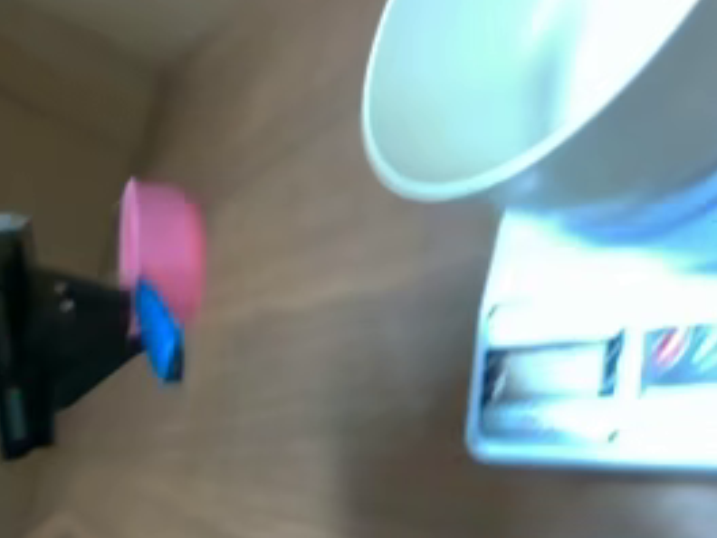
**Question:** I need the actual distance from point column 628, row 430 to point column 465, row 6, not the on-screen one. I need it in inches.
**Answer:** 7.0 inches

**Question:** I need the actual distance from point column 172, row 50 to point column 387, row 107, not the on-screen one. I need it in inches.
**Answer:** 28.8 inches

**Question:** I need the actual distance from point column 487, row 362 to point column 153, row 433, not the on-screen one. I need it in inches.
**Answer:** 15.5 inches

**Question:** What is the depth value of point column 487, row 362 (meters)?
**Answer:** 0.373 meters

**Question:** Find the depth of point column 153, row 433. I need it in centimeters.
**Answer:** 68.8 centimeters

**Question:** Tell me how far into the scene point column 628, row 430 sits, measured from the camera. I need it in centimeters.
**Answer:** 31.1 centimeters

